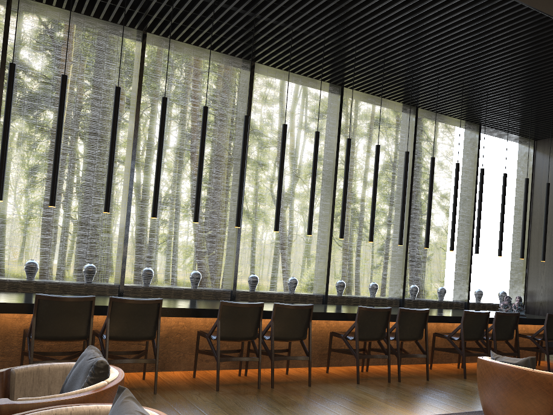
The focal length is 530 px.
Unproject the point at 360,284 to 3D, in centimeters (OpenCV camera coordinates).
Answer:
(131, 120, 826)

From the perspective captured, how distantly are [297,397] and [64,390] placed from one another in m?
2.59

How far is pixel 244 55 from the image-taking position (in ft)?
23.9

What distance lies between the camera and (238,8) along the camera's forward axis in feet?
19.7

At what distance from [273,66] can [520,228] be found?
592 cm

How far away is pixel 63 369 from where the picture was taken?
9.42 feet

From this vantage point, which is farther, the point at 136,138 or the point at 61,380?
the point at 136,138

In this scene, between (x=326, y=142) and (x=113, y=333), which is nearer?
(x=113, y=333)

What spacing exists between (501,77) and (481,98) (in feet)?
2.68

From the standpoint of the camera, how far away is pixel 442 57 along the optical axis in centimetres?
677

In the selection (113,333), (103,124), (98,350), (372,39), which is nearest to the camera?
(98,350)

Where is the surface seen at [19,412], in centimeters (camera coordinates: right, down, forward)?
(-108, 86, 219)

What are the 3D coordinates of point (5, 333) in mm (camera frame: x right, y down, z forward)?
(-2454, 1143, 4797)

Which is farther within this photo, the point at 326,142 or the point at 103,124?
the point at 103,124

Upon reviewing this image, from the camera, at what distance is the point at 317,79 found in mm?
7951

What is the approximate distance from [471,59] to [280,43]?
2391mm

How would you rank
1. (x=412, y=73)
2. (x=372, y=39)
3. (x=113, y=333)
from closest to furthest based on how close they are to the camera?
(x=113, y=333) < (x=372, y=39) < (x=412, y=73)

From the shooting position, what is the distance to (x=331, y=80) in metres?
8.02

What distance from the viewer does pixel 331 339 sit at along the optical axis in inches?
238

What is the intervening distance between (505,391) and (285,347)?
9.10 ft

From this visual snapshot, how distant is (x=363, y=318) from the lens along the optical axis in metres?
5.76

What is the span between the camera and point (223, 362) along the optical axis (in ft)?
18.9

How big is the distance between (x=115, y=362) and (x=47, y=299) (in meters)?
0.78
